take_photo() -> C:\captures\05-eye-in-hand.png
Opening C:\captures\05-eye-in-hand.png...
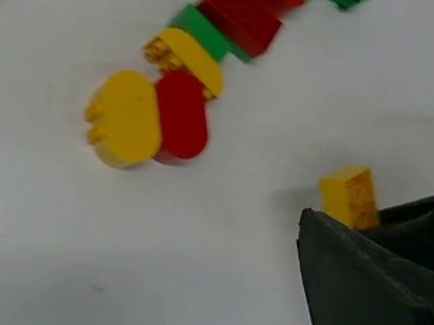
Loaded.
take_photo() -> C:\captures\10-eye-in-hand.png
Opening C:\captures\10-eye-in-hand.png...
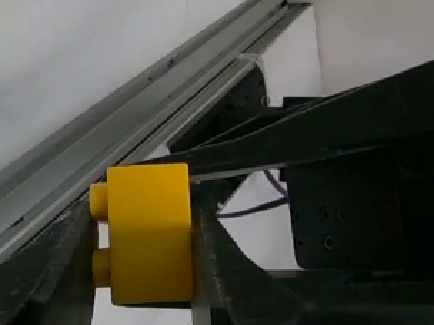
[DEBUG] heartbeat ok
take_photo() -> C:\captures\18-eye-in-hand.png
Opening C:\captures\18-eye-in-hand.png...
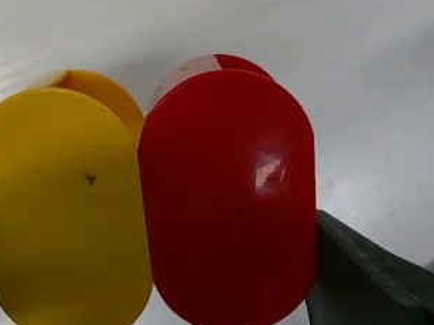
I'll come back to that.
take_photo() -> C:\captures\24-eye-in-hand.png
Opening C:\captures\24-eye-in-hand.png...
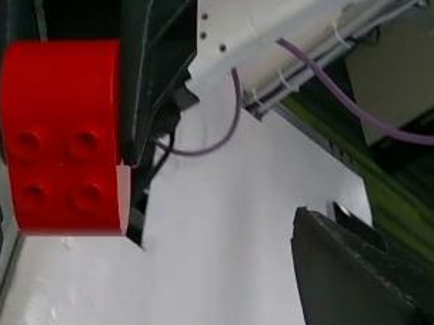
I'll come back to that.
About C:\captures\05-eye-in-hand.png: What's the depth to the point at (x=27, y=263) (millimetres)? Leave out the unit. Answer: 356
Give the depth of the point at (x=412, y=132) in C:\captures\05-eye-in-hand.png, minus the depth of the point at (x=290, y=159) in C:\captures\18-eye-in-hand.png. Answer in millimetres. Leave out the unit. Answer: 419
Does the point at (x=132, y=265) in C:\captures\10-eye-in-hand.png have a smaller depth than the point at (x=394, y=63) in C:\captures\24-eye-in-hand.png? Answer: yes
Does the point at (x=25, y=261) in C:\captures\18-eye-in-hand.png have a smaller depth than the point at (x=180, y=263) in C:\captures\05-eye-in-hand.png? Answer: yes
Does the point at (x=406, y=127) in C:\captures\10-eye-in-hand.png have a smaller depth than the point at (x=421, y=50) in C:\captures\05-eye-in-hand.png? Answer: yes
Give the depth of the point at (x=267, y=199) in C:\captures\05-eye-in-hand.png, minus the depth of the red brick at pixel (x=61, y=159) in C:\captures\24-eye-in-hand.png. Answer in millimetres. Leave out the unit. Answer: 302
